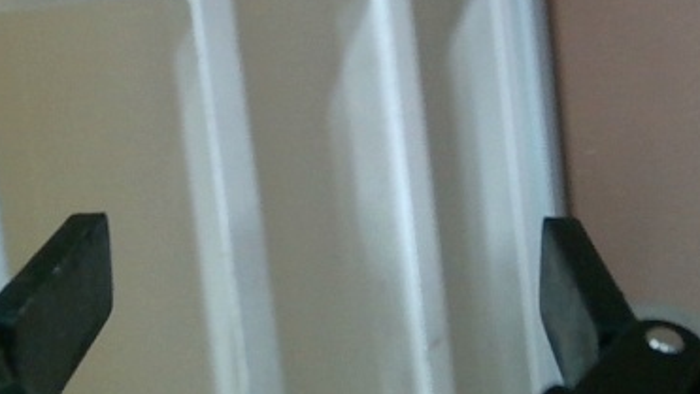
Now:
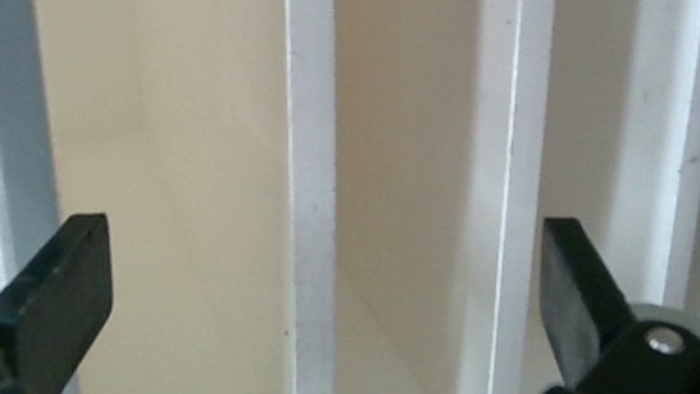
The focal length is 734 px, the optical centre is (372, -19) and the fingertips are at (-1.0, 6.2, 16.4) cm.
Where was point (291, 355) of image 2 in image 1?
out of view
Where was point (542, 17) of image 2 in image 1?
[253, 245]
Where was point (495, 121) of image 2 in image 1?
[230, 367]
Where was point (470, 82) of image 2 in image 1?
[200, 327]
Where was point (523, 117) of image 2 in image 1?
[256, 356]
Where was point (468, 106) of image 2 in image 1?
[202, 355]
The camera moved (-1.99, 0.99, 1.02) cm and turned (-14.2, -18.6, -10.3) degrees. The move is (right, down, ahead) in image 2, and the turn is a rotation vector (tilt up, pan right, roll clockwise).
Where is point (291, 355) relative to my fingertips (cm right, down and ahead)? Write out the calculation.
In image 1: out of view, so can't triangulate
Estimated depth ≈ 19.5 cm
Right of the camera = (x - centre x) · depth / focal length = (291 - 372) · 19.5 / 734 = -2.2 cm
Down from the camera = (y - centre y) · depth / focal length = (355 - (-19)) · 19.5 / 734 = 9.9 cm
From the fingertips = (right, down, depth) - fingertips = (-2.2, 9.9, 19.5) - (-1.0, 6.2, 16.4) = (-1.2, 3.7, 3.1) cm
If I closed now, would that point be between the fingertips? no
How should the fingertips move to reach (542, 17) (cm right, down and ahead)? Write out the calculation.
In image 1: (253, 245)
Lens distortion: small
With the camera's turn undone = (253, 245) rotated by (14.2, 18.6, 10.3) degrees = (466, 48)
Shift in x = 466 - 542 = -76 px
Pixels from centre = 466 - 372 = 94 px
Depth = (focal length · move right - pixels from centre · move ahead) / shift = (734 · (-1.99) - 94 · 1.02) / (-76) = (-1460.66 - 95.88) / (-76) = -1556.54 / (-76) = 20.5 cm
Right of the camera = (x - centre x) · depth / focal length = (542 - 372) · 20.5 / 734 = 4.7 cm
Down from the camera = (y - centre y) · depth / focal length = (17 - (-19)) · 20.5 / 734 = 1.0 cm
From the fingertips = (right, down, depth) - fingertips = (4.7, 1.0, 20.5) - (-1.0, 6.2, 16.4) = (5.7, -5.2, 4.1) cm
If I closed now, would that point be between the fingertips? no
